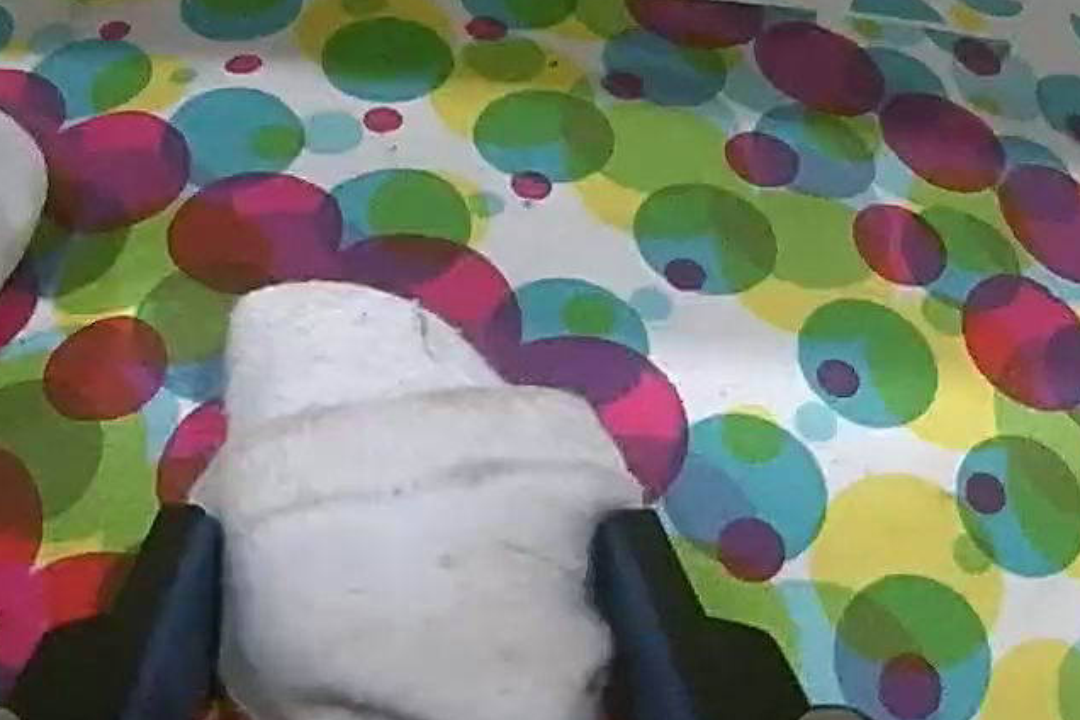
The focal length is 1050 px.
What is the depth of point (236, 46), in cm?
19.6
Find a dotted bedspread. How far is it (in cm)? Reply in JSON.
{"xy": [1019, 444], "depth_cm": 14.3}
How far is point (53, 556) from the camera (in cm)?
12.9
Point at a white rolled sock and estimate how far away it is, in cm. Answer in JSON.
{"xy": [416, 579], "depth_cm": 9.7}
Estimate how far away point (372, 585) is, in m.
0.10
